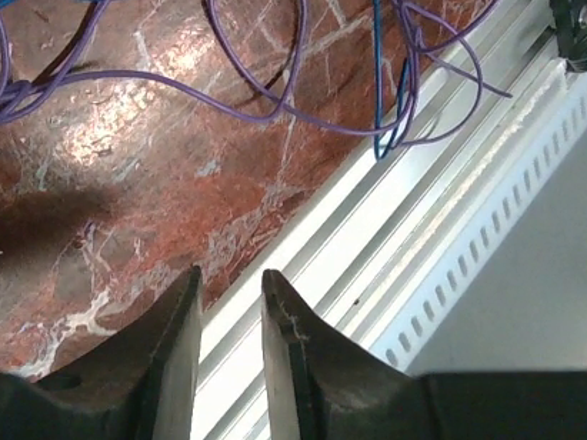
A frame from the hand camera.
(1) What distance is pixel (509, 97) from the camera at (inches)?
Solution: 11.8
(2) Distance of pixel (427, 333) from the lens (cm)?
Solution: 31.2
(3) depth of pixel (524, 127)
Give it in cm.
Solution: 31.8
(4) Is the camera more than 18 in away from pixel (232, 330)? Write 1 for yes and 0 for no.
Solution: 0
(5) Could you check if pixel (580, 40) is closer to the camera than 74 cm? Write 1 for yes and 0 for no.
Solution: 1
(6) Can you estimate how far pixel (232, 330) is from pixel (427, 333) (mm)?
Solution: 136
